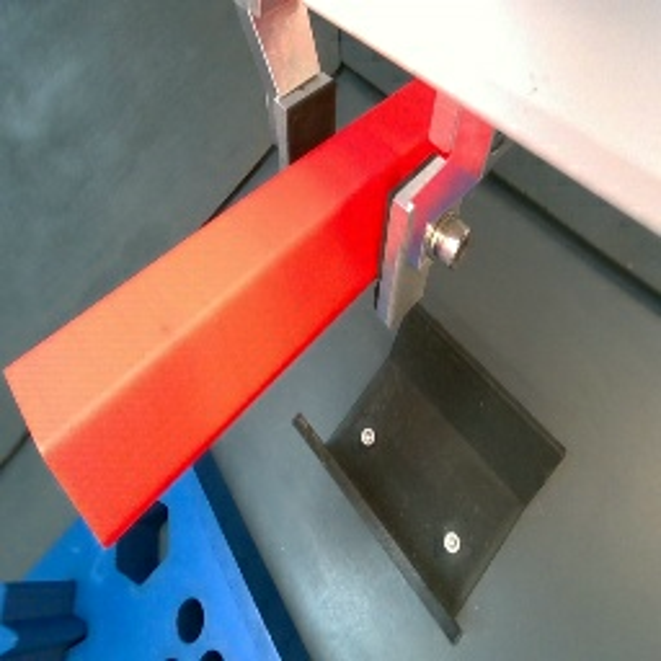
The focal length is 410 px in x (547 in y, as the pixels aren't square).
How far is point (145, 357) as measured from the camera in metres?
0.091

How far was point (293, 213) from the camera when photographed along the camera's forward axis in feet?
0.388

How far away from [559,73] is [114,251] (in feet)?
1.269

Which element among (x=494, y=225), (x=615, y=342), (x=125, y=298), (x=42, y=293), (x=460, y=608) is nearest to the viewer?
(x=125, y=298)

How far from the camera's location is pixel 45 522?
34.4 centimetres

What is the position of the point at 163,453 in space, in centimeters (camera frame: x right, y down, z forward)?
(-3.9, 2.2, 10.0)

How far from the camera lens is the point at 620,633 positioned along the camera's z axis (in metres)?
0.234

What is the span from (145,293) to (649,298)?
33.5 centimetres

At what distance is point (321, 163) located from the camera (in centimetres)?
13.1

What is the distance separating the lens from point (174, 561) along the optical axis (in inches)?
10.11

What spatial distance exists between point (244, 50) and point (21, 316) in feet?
0.893

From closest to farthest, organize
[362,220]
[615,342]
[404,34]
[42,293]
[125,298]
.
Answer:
[404,34], [125,298], [362,220], [615,342], [42,293]

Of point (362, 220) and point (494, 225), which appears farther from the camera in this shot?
point (494, 225)

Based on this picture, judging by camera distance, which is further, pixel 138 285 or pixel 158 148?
pixel 158 148

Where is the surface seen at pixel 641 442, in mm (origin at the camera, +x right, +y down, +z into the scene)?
(208, 54, 260)

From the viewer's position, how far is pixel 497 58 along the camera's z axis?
0.222 feet

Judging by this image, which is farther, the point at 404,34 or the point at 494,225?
the point at 494,225

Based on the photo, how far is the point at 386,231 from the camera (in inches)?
5.21

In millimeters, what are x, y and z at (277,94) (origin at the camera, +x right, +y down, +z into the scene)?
(-15, -60, 134)

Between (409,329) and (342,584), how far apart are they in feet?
0.464

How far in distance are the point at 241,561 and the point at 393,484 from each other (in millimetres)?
109

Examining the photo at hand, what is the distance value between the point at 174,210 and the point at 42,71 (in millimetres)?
129

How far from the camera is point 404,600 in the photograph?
0.265 meters
